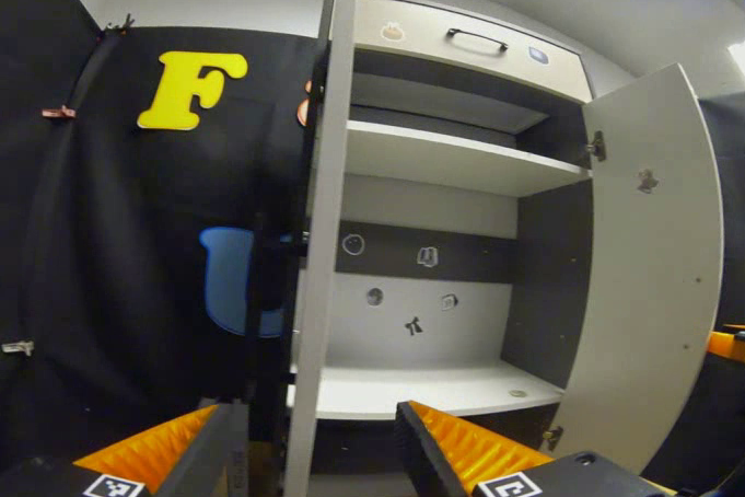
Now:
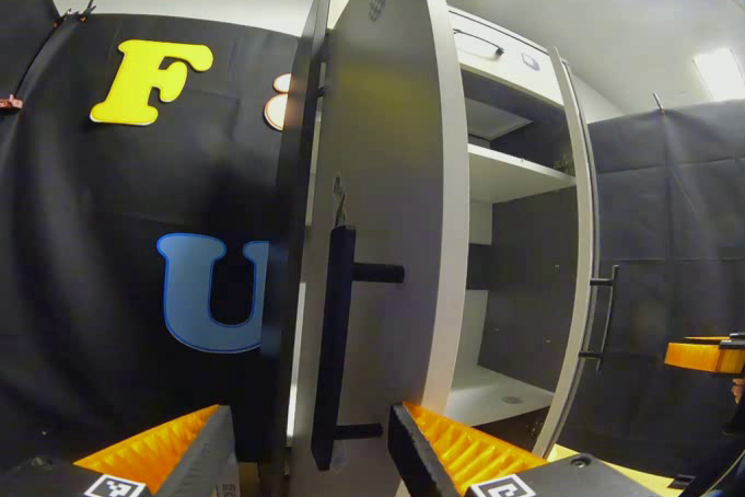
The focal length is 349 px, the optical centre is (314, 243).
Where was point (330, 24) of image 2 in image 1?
[330, 35]
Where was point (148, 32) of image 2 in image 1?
[185, 43]
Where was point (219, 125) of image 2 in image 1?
[255, 128]
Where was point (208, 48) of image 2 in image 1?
[242, 56]
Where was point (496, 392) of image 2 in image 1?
[507, 386]
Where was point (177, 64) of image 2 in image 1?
[214, 72]
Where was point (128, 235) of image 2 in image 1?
[175, 229]
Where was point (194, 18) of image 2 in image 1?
[226, 27]
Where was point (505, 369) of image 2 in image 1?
[522, 363]
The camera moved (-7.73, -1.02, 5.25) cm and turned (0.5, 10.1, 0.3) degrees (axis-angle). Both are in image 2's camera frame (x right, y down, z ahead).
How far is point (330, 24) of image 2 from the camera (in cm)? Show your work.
Same point in image 1: (330, 35)
Lens distortion: too large to triangulate
Depth: about 41.5 cm
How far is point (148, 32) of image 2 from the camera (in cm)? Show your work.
Same point in image 1: (185, 43)
Lens distortion: too large to triangulate
Depth: about 71.0 cm
